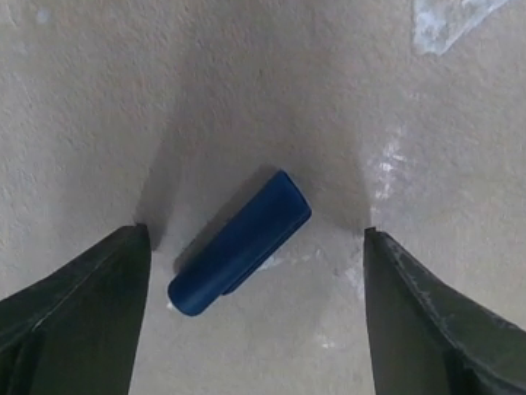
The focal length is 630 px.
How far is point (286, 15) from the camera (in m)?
0.134
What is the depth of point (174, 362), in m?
0.167
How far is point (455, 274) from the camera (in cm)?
16.4
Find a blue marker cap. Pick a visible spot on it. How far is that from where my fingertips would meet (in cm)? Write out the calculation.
Where the fingertips would meet: at (252, 241), depth ≈ 14.8 cm
Blue marker cap: at (274, 213), depth ≈ 14.4 cm
Ahead = object depth − fingertip depth = 14.4 − 14.8 = -0.4 cm
Right of the fingertips ≈ 0.5 cm
Down from the fingertips ≈ -0.7 cm
Straight-line distance = √(ahead² + right² + down²) = √((-0.4)² + 0.5² + (-0.7)²) = 0.9 cm
